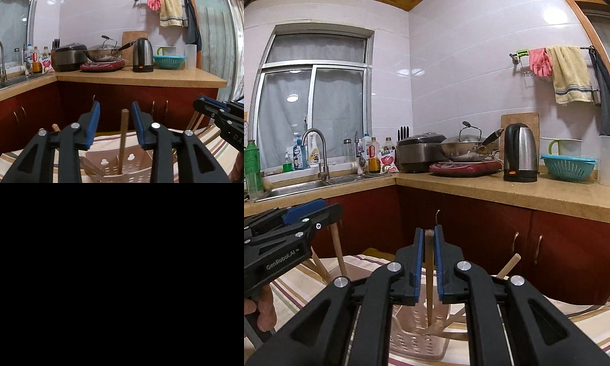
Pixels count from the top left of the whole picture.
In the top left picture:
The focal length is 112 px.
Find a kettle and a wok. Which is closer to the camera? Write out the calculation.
Kettle: pixel (143, 55), depth ~ 68.6 cm
Wok: pixel (103, 53), depth ~ 82.5 cm
Comparison: 68.6 < 82.5
Answer: kettle
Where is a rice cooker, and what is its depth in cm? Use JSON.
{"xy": [70, 58], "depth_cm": 87.5}
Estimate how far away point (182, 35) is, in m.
0.916
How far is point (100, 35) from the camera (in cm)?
119.6
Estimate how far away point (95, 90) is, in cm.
67.8
